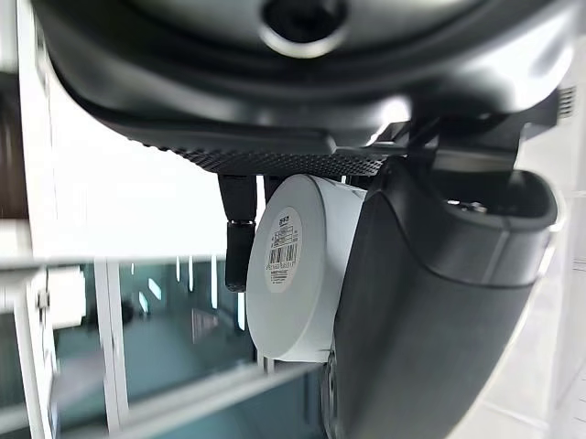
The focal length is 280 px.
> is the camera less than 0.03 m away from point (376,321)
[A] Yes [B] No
B
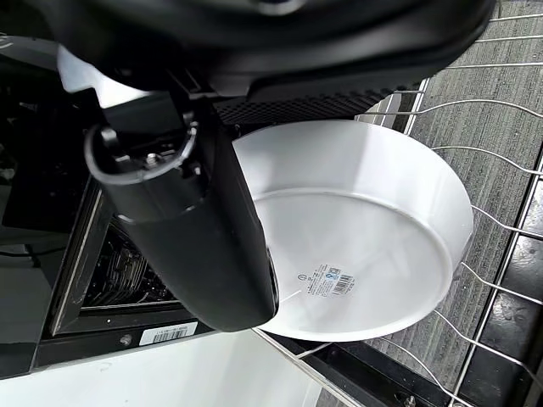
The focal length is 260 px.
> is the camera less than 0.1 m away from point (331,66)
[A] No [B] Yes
B
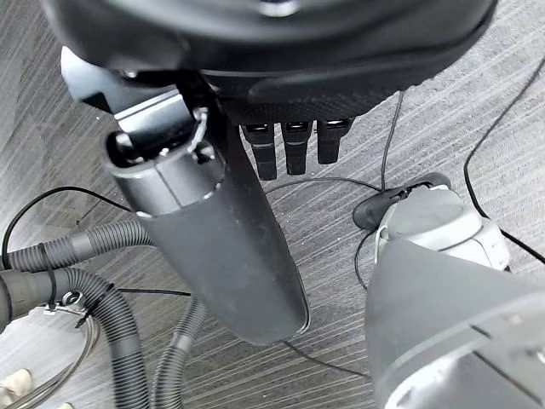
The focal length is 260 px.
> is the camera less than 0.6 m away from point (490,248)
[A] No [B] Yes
B
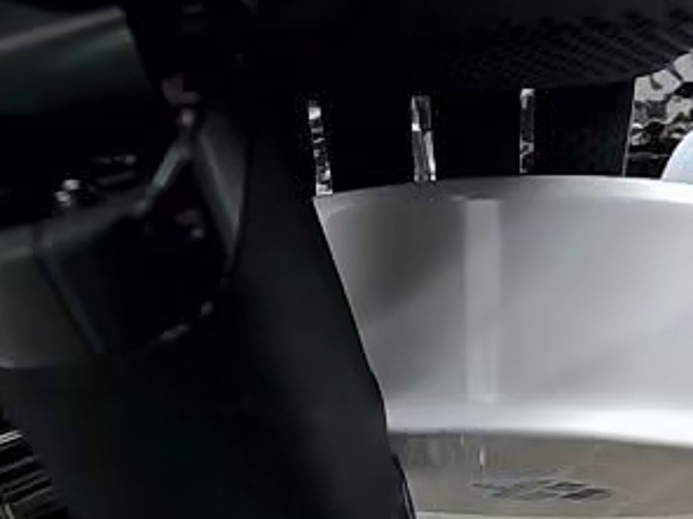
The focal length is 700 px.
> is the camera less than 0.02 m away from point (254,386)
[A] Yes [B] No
B
